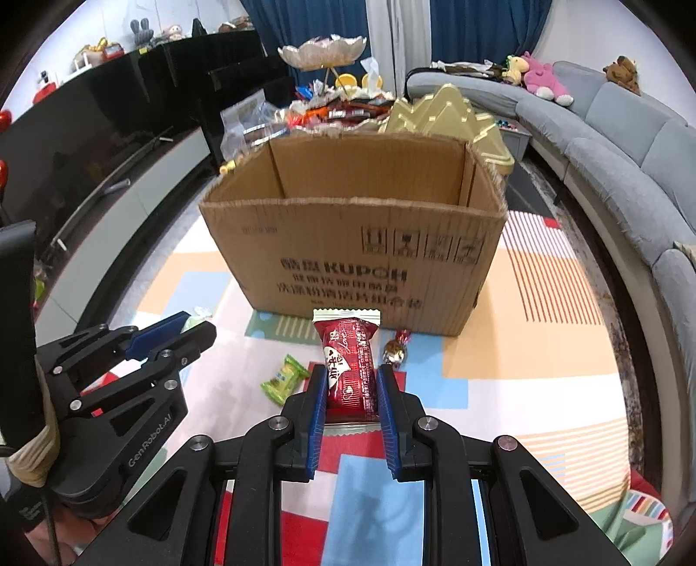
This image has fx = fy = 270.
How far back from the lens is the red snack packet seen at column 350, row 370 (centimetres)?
Approx. 11.5 cm.

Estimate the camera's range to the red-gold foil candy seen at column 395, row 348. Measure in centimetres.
Approx. 25.0 cm.

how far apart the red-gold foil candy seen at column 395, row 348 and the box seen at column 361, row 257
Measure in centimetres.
Approx. 10.1 cm.

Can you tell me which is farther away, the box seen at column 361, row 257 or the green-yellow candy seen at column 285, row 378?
The green-yellow candy.

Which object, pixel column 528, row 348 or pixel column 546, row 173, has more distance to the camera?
Pixel column 546, row 173.

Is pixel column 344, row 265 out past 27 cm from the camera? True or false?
False.

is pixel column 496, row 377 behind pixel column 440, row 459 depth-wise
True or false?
True.

